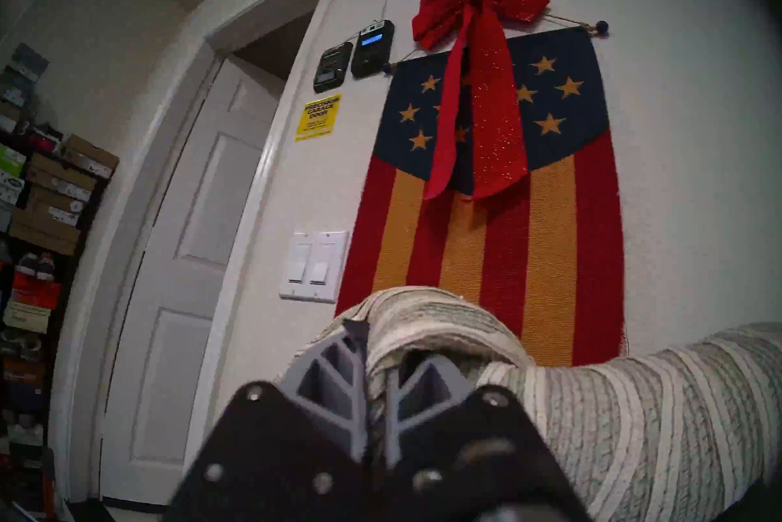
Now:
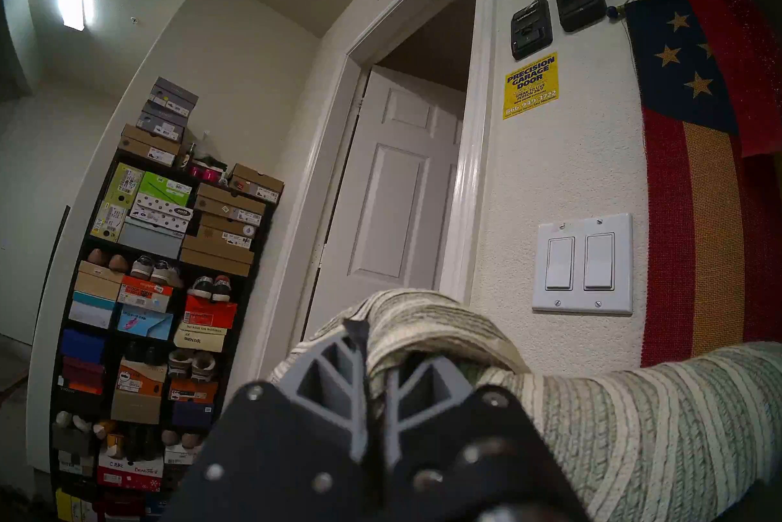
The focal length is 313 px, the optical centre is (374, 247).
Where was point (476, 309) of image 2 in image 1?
[247, 294]
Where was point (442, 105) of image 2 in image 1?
hidden
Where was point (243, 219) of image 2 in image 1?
[71, 194]
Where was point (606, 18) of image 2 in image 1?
[382, 73]
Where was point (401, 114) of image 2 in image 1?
[247, 105]
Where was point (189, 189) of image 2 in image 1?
[23, 158]
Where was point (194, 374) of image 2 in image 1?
[23, 354]
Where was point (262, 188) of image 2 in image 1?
[95, 162]
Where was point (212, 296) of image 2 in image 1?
[36, 274]
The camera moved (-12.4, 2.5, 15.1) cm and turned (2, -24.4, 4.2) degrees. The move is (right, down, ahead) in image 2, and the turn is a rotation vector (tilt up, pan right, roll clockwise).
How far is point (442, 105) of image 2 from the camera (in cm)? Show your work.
In image 1: hidden, so can't triangulate
Depth: about 147.6 cm
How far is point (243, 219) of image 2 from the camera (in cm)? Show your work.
In image 1: (71, 194)
Lens distortion: too large to triangulate
Depth: about 140.8 cm
